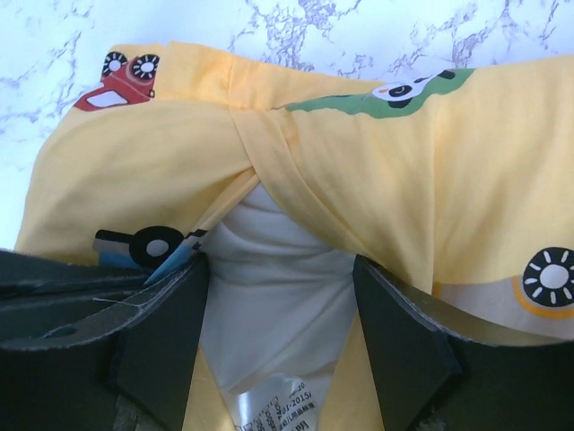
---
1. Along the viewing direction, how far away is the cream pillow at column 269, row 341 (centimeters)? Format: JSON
{"value_cm": 14.3}
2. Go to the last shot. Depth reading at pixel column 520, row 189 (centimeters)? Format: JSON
{"value_cm": 11.9}
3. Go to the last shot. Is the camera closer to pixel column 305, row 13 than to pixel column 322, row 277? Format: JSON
{"value": false}
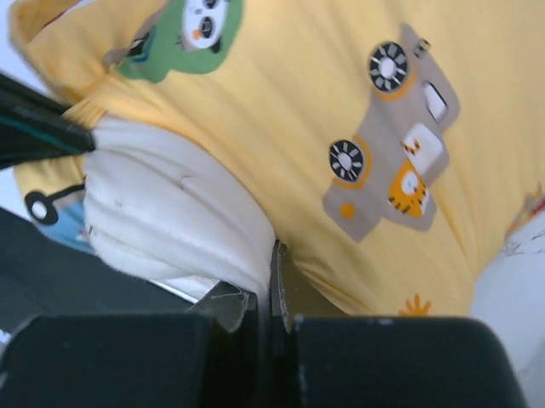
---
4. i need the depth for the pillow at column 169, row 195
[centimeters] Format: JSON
{"value_cm": 12.1}
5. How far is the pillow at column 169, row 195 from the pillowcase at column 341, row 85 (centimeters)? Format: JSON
{"value_cm": 9.0}
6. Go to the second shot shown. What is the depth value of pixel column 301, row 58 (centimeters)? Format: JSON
{"value_cm": 14.6}
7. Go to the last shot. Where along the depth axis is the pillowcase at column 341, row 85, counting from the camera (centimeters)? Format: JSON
{"value_cm": 14.9}
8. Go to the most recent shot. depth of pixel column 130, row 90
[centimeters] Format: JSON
{"value_cm": 15.1}
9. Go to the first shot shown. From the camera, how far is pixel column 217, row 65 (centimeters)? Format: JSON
{"value_cm": 17.4}
